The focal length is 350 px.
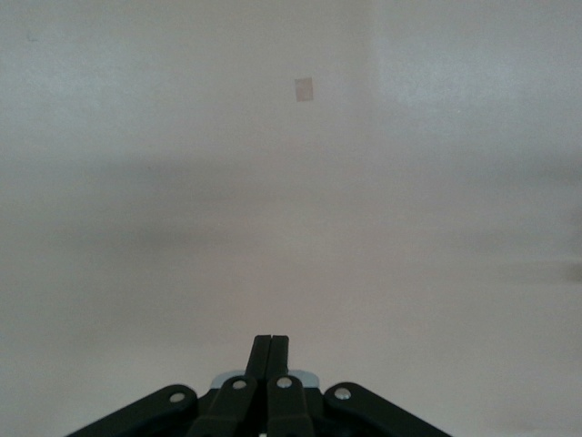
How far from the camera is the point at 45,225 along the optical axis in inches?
21.28

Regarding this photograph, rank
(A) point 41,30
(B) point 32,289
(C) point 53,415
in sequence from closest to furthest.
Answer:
(A) point 41,30 < (B) point 32,289 < (C) point 53,415

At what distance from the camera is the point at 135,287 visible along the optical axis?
0.57 m

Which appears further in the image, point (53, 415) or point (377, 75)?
point (53, 415)

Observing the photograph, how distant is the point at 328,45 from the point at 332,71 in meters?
0.03

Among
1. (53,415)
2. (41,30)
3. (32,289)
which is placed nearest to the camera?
(41,30)

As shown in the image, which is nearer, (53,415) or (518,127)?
(518,127)

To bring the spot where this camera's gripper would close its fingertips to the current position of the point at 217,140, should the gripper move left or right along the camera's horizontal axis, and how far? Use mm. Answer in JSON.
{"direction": "left", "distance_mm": 98}

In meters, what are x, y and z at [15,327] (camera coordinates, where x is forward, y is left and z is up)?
(0.590, 0.469, -0.177)

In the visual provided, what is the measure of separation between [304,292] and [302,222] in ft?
0.39

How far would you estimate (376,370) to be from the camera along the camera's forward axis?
2.004 feet

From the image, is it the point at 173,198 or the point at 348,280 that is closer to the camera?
the point at 173,198

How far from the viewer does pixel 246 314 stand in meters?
0.58

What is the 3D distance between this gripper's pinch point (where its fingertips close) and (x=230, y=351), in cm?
47.4

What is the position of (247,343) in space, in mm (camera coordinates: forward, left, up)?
(595, 78, -205)

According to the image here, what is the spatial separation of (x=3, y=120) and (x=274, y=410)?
1.981 ft

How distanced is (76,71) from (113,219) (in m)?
0.21

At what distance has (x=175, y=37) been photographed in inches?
18.38

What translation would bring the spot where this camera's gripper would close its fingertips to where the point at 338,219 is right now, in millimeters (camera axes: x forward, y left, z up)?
(371, -78, 66)

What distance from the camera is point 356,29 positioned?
463 mm

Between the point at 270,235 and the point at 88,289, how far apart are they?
313 mm

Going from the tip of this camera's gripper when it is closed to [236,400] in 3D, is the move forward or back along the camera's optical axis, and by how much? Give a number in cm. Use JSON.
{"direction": "back", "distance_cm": 5.5}

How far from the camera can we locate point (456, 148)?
19.89 inches

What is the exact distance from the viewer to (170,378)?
61.6 cm

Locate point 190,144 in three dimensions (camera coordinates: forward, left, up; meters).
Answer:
(0.505, 0.148, 0.112)

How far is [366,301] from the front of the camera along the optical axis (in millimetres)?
573

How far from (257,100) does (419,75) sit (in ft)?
0.73
